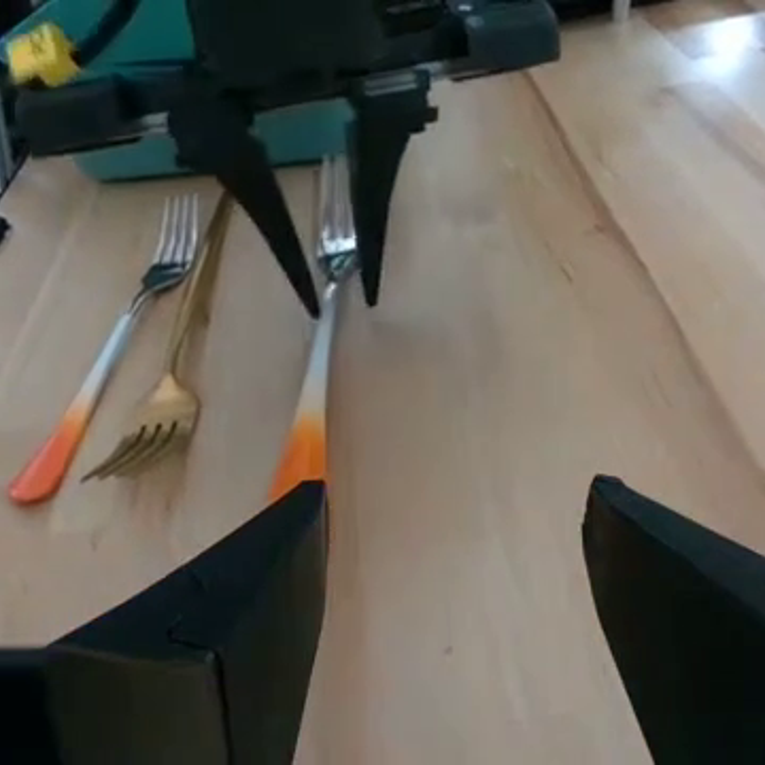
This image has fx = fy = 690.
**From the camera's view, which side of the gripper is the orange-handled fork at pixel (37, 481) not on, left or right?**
Right.

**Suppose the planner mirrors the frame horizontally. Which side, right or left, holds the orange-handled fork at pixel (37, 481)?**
Right.

